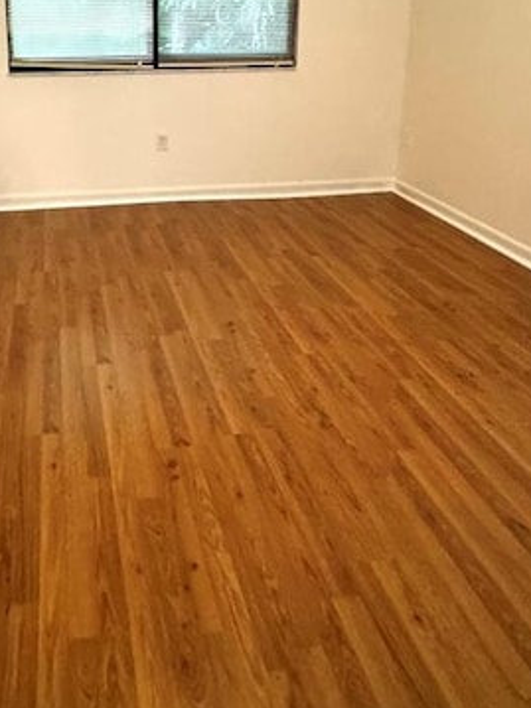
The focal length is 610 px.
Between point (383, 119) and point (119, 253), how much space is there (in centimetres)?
211

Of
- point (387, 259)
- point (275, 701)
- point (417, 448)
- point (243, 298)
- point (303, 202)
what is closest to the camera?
point (275, 701)

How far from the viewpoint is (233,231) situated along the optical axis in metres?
3.47

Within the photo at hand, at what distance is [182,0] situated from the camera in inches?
129

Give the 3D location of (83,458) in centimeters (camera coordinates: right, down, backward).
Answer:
(-54, 27, -187)

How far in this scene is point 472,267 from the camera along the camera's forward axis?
328 cm

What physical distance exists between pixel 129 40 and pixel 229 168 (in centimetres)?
106

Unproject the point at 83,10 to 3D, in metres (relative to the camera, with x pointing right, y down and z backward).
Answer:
(-1.05, -2.01, -3.13)

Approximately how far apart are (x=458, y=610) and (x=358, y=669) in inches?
11.1

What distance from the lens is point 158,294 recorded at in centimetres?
276

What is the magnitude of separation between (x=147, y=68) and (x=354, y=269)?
5.65 ft

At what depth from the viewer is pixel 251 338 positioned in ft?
8.27

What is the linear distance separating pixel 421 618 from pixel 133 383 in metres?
1.06

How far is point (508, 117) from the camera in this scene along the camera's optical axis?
3.20 metres

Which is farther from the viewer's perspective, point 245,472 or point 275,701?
point 245,472

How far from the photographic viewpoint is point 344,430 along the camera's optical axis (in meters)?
2.10

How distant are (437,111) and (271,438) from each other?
2614 millimetres

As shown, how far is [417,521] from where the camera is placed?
6.00 feet

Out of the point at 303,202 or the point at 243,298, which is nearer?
the point at 243,298

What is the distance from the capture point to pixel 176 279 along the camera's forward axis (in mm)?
2908

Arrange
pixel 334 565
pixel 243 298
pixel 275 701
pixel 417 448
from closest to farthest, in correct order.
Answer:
pixel 275 701
pixel 334 565
pixel 417 448
pixel 243 298

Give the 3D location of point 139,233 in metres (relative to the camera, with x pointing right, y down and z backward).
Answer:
(-0.71, -0.68, -3.35)

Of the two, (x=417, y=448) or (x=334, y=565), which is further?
(x=417, y=448)
